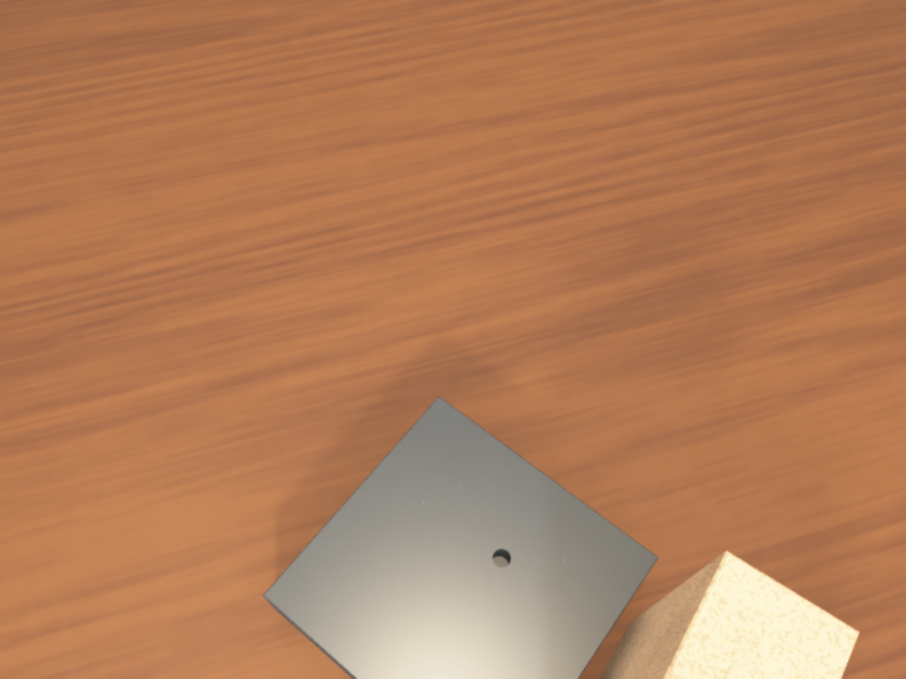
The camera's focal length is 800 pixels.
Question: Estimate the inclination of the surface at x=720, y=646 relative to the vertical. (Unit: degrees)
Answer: 90 degrees

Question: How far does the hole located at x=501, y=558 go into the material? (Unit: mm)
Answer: 13mm

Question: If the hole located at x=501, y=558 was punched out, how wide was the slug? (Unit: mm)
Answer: 8mm

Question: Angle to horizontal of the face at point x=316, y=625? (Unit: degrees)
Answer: 0 degrees

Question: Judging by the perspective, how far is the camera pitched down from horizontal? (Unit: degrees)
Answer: 61 degrees

